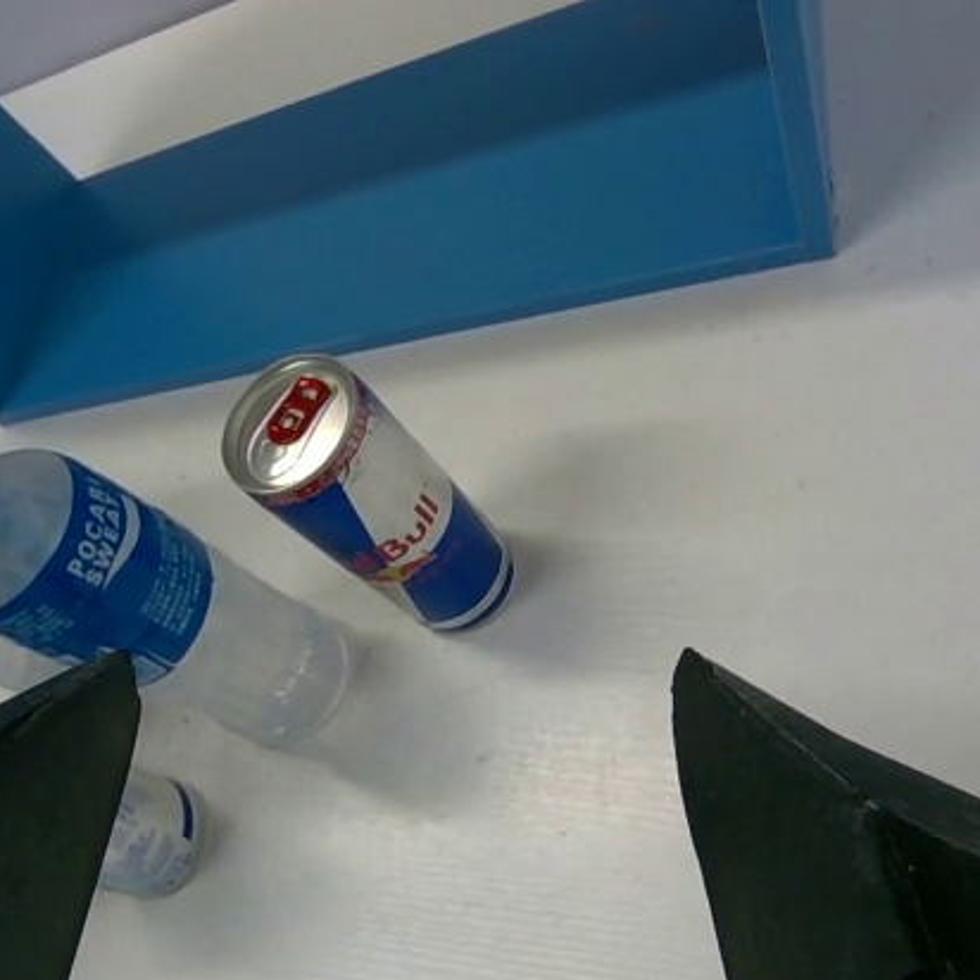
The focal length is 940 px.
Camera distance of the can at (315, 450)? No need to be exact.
Somewhere near 29 centimeters.
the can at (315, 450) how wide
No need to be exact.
Roughly 5 centimeters.
